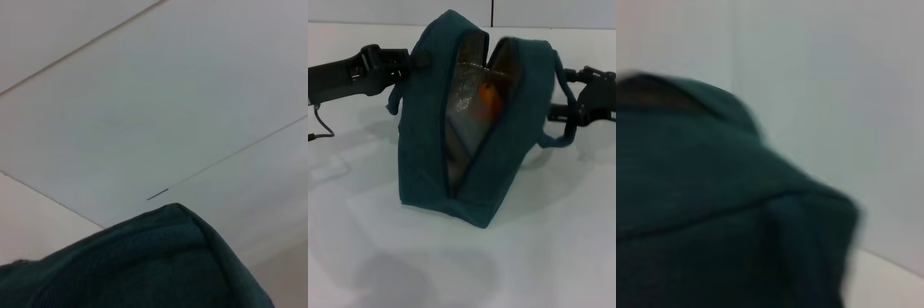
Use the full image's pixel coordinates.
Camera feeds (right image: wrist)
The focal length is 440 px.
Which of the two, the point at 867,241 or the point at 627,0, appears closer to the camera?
the point at 867,241

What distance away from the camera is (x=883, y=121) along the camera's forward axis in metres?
0.410

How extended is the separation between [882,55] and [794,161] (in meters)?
0.168

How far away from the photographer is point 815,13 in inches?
17.54

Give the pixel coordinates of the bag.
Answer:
(672, 227)

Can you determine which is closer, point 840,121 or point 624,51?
point 840,121

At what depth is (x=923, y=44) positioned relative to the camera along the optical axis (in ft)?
1.194

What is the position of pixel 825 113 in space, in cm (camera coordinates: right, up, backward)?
(5.8, 4.2, -46.1)

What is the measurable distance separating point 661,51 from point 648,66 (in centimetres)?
6.1

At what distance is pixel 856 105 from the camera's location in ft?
1.404

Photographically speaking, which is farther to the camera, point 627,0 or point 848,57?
point 627,0

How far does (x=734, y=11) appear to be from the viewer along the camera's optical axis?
548mm

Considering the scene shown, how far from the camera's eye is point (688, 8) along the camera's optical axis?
632 mm

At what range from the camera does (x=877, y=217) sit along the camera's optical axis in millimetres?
452

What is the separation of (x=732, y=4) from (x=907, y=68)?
26.0 centimetres

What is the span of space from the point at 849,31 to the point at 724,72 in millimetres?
216

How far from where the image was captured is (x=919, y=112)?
1.250 ft

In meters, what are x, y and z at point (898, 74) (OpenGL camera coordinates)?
(0.110, 0.069, -0.387)
